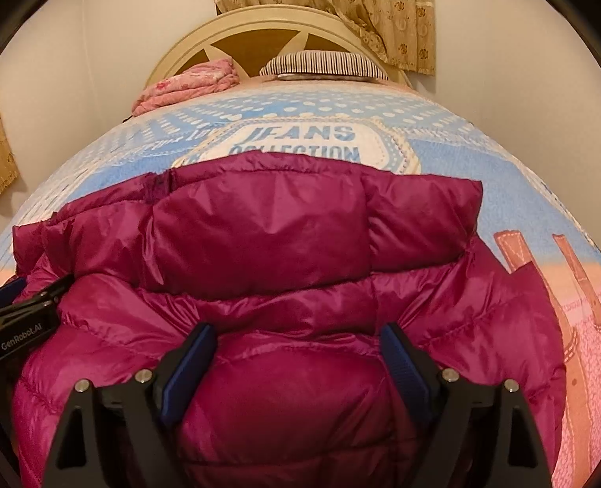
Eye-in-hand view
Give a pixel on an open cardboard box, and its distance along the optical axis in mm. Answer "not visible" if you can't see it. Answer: not visible
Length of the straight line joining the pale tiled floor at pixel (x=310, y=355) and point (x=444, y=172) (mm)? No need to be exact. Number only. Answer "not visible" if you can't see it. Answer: not visible
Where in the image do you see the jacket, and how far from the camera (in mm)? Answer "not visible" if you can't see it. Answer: (x=263, y=229), 104 mm
